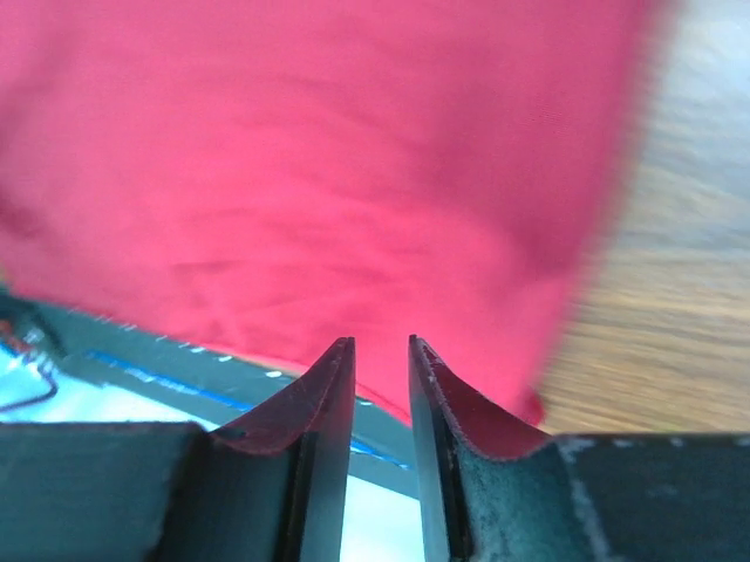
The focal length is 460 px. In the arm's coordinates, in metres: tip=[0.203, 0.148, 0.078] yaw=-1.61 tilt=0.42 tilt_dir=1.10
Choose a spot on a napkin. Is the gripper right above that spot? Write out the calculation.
Napkin: pixel (293, 152)
Going straight down, the gripper lands at: (442, 234)
Error right in the picture: about -0.068 m
Error up in the picture: about 0.026 m
Picture right, in the arm's axes = (cos(yaw), sin(yaw)) = (cos(-1.61), sin(-1.61)) = (-0.039, -0.999)
Picture up, in the arm's axes = (-sin(yaw), cos(yaw)) = (0.999, -0.039)
Move = error right * picture right + error up * picture up = -0.068 * (-0.039, -0.999) + 0.026 * (0.999, -0.039) = (0.029, 0.067) m
Goal = tip + move = (0.203, 0.148) + (0.029, 0.067) = (0.232, 0.215) m
Length of the move = sqrt(0.029^2 + 0.067^2) = 0.073 m
Lined up (within 0.02 m)? 0.073 >= 0.02, so no
